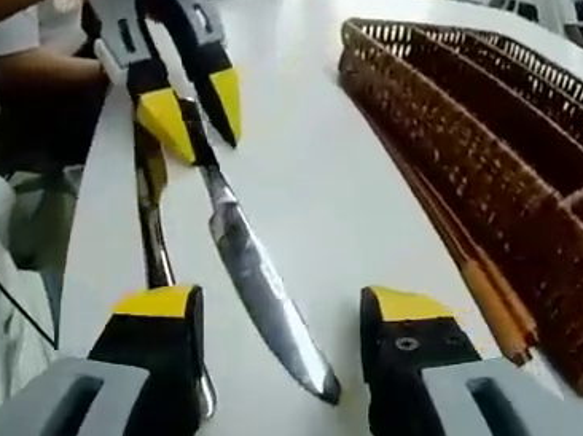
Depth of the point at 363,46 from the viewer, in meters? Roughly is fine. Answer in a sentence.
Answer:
The distance from the camera to the point at 363,46 is 0.24 m.
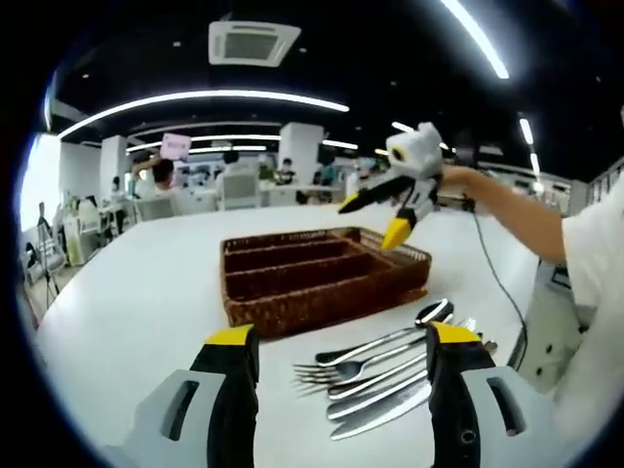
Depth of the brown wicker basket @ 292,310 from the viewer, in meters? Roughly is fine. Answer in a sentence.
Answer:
The distance from the camera to the brown wicker basket @ 292,310 is 0.22 m.
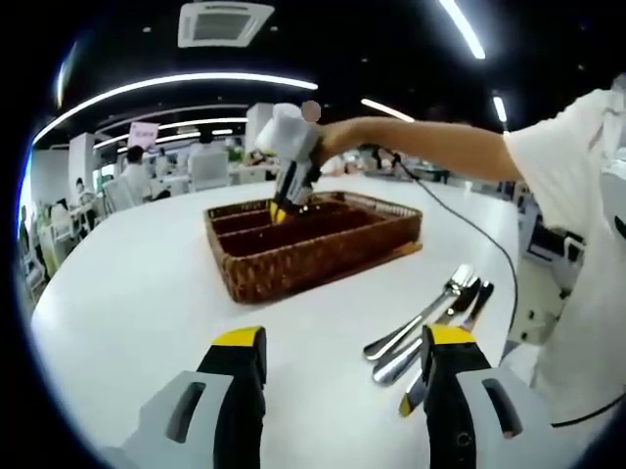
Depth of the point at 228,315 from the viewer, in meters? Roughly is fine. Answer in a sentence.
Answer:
The distance from the camera to the point at 228,315 is 0.17 m.
